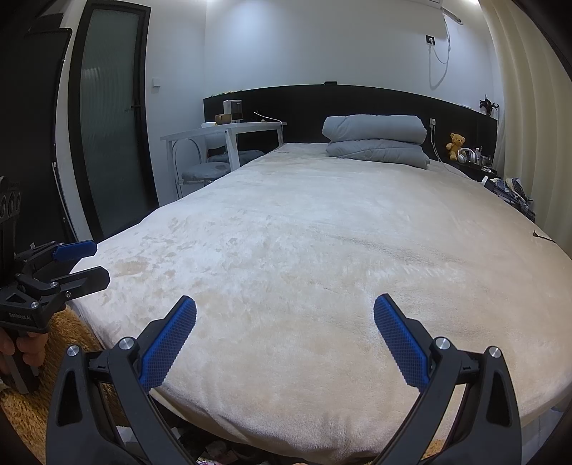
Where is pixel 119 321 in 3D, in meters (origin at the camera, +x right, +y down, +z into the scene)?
(-0.235, 0.120, 0.234)

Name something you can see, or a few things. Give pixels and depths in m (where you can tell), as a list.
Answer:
- small dark scrap [537,236]
- cream plush blanket [340,250]: 0.367 m

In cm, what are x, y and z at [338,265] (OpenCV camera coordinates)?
(8.6, 4.3, 33.5)

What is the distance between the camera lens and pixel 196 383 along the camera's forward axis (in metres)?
0.183

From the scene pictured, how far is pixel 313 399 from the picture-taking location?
0.170m

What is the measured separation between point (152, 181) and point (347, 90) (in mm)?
1836

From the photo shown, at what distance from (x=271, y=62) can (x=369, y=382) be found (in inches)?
92.91

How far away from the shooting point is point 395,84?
4.589 ft

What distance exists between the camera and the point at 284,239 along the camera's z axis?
408 millimetres

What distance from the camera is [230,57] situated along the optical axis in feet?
5.530

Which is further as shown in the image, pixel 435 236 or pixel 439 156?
pixel 439 156

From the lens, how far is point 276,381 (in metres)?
0.188

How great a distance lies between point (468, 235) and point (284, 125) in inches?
72.64

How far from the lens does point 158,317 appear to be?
9.74 inches

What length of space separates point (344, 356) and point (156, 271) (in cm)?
31.6

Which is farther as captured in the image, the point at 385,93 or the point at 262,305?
the point at 385,93

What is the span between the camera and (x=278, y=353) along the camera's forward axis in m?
0.215
